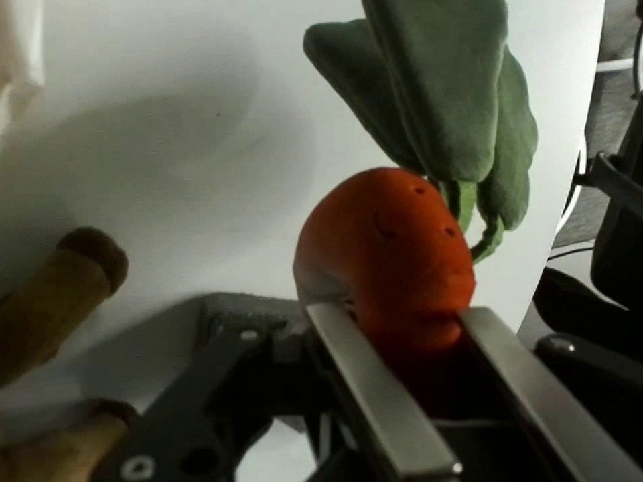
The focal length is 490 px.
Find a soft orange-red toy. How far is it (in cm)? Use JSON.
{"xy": [384, 255], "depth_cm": 12.3}
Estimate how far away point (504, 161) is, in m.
0.161
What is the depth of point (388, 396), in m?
0.092
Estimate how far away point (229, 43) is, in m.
0.229
